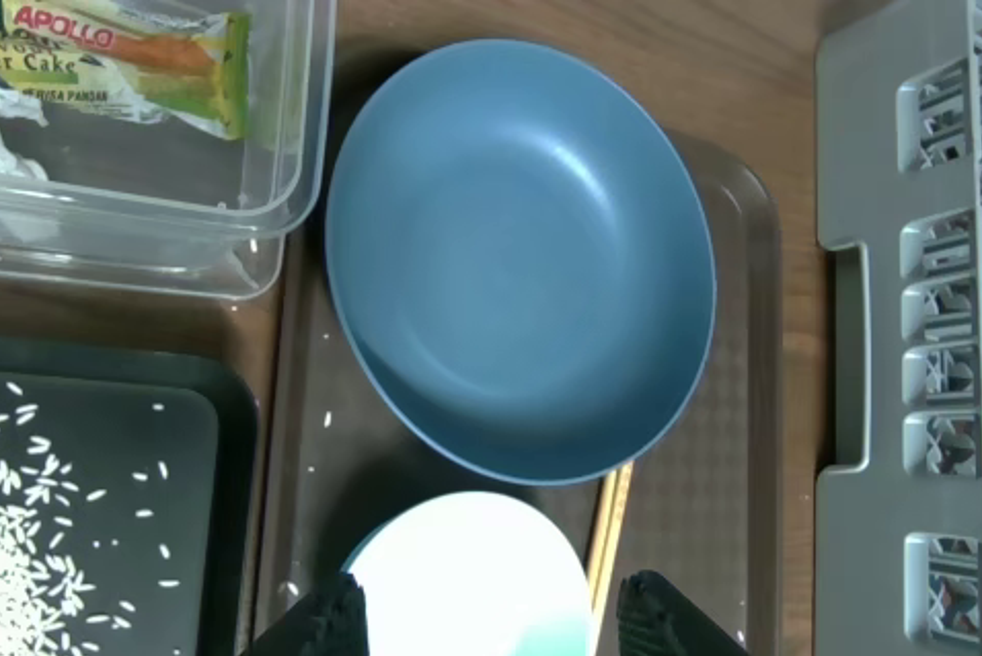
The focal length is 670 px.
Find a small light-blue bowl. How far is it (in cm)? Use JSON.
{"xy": [520, 268], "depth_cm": 34.6}
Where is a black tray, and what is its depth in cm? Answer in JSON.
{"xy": [97, 389], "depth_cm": 25.6}
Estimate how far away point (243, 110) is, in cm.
27.7
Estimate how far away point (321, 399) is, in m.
0.295
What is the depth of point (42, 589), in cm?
24.2
